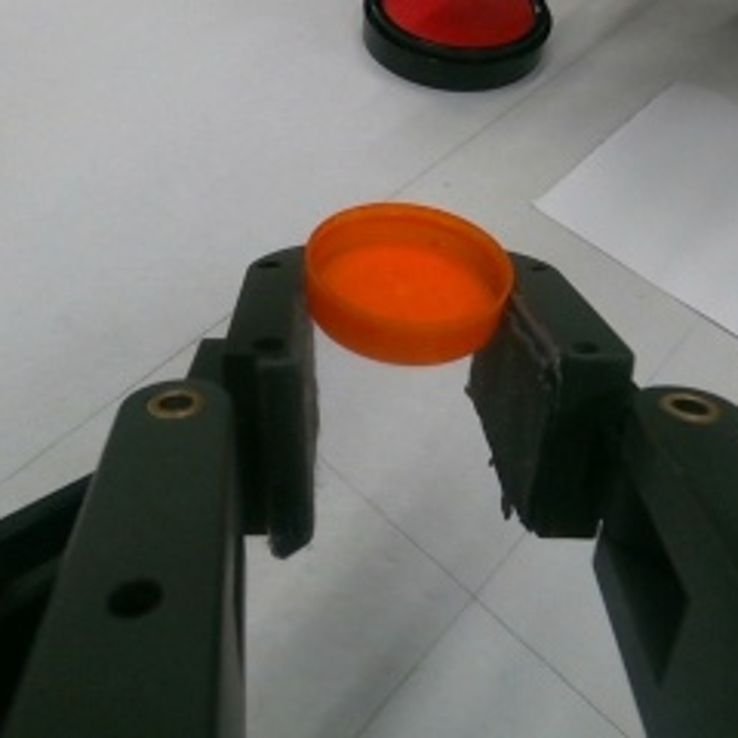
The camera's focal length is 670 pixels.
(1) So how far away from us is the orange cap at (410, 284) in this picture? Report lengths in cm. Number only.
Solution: 10.7
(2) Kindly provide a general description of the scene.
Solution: A dark two-jawed gripper holds a shallow, round orange cap above a pale surface marked with thin lines. Beyond it, a round red object with a black base is partly visible at the top, and a white sheet resembling paper lies to the right.
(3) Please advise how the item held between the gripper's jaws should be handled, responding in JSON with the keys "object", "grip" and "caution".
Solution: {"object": "shallow round orange cap", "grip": "Hold it by opposite sides of its rim with light, even pressure.", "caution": "Avoid squeezing hard, as the thin wall may flex or the cap may slip out."}
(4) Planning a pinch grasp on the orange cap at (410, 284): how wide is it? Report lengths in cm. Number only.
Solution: 3.2
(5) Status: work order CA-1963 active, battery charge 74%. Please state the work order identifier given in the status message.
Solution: The work order identifier is CA-1963.
